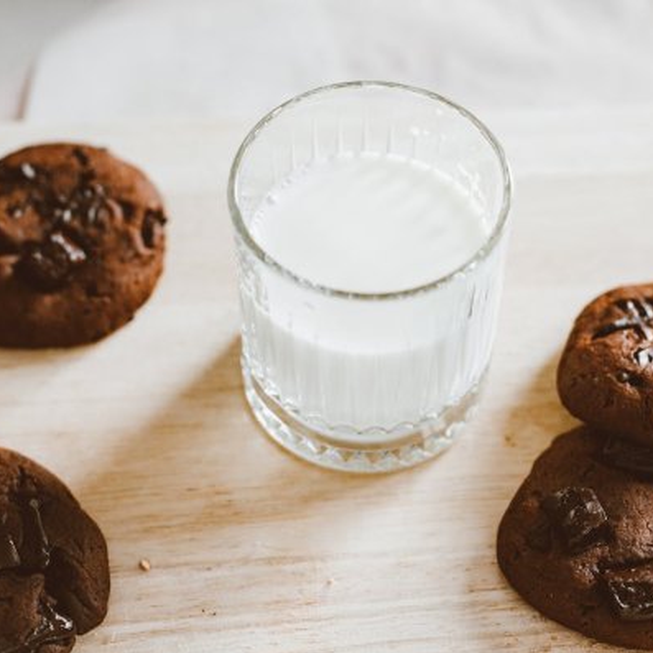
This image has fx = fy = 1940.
### I'd like the distance from the camera to the glass base at (x=357, y=449). Report lengths in mm. Leave out the unit.
609

### Depth of the chocolate chunk at (x=650, y=586) from the viewer? Report lengths in mm. Leave out the unit.
560

### Checking: how far is the glass of milk at (x=367, y=270) from my camera right now? Report lengths in mm. Leave out the unit.
567

### What depth does the camera see the chocolate chip cookie at (x=632, y=543) at? Report lengths in mm. Leave out the unit.
569

### I'd like to know which is nearer the camera: the glass rim at (x=356, y=295) or the point at (x=114, y=245).
glass rim at (x=356, y=295)

